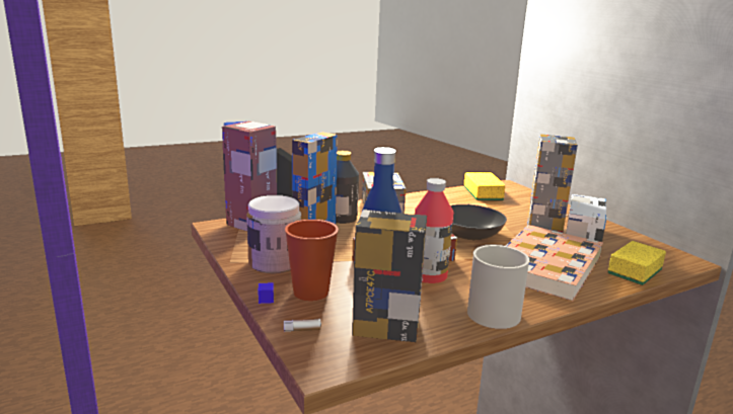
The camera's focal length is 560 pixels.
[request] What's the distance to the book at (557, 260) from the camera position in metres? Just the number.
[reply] 0.967
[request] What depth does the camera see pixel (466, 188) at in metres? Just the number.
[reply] 1.420
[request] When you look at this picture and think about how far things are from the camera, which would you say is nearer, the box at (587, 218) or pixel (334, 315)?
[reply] pixel (334, 315)
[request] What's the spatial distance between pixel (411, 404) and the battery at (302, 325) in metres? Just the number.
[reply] 1.305
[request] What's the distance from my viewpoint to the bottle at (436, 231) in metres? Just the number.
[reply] 0.901
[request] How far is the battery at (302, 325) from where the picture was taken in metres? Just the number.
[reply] 0.778
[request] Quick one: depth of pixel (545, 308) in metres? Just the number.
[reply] 0.866
